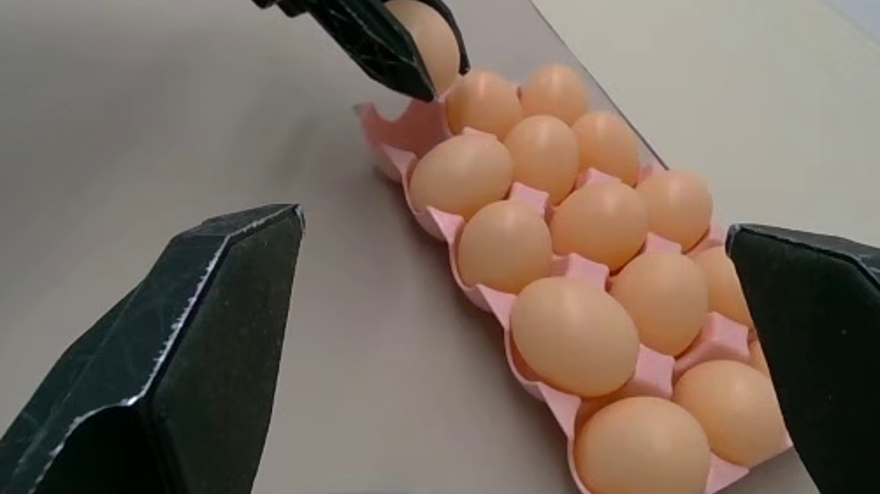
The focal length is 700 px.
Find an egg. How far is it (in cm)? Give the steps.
Location: (432, 39)
Endpoints: (409, 0), (454, 82)
Apparent size = √((454 - 409)² + (82 - 0)²) = 94 px
True size ≈ 4.2 cm
Distance from the camera = focal length · true size / apparent size = 700 · 4.2 / 94 = 31.3 cm
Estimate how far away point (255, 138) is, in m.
0.353
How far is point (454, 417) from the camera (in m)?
0.268
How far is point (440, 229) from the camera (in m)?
0.315
